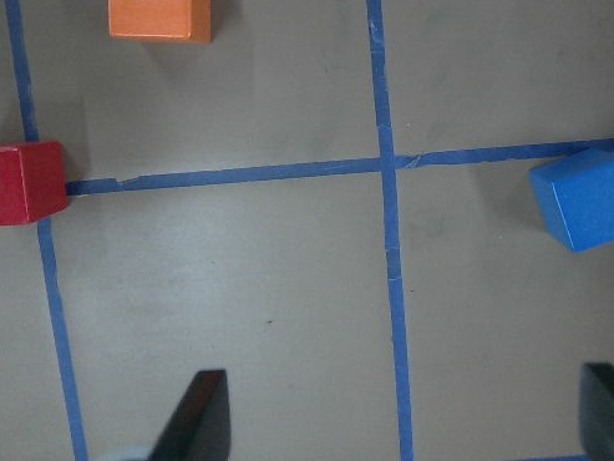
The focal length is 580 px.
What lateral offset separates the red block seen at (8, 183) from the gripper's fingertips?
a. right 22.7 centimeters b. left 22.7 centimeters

b

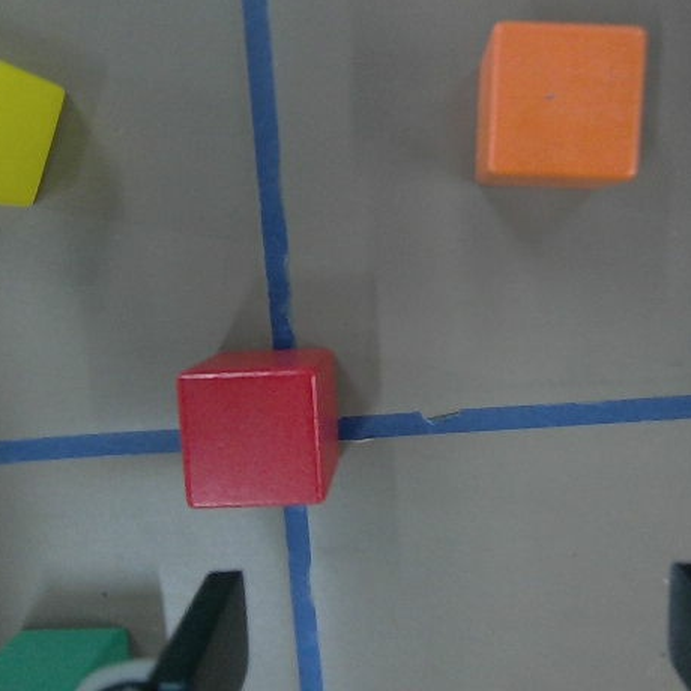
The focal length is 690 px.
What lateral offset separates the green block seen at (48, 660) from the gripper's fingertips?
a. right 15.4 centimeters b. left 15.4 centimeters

b

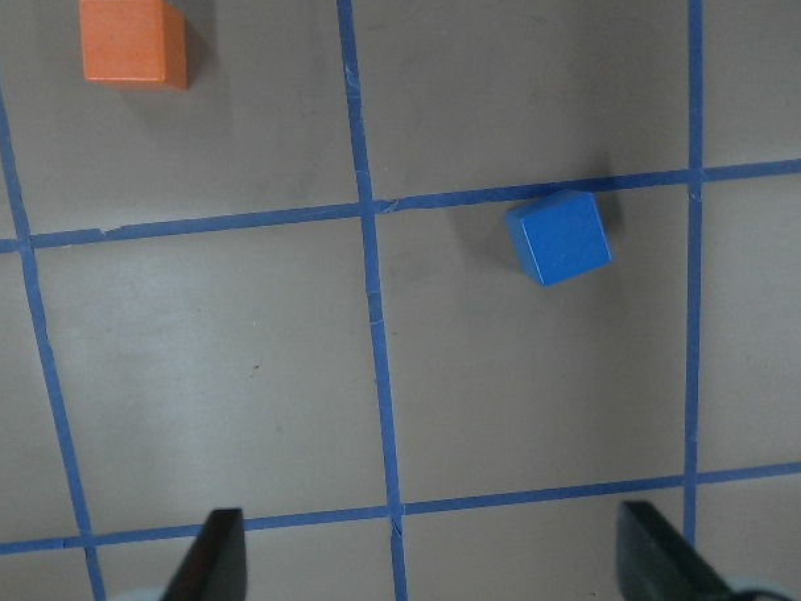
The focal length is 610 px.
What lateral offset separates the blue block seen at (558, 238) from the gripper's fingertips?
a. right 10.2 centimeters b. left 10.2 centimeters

a

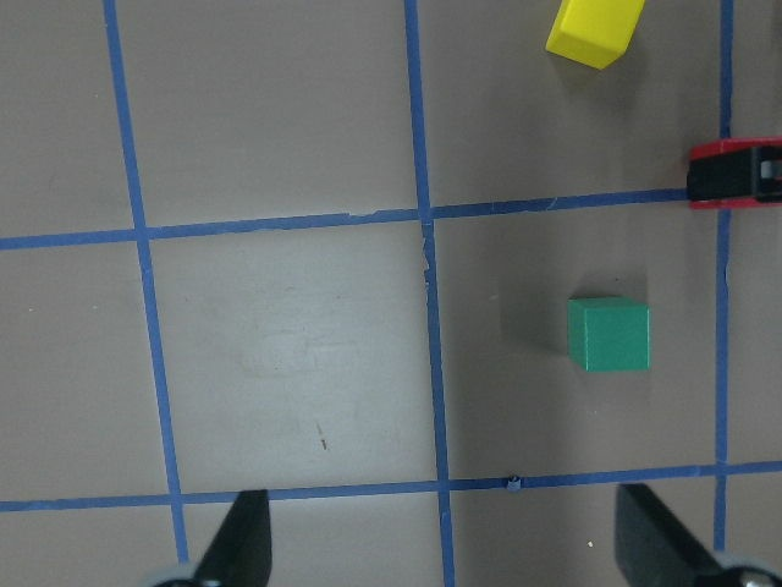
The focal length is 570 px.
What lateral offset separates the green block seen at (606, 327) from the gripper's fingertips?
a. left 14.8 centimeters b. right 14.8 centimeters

b

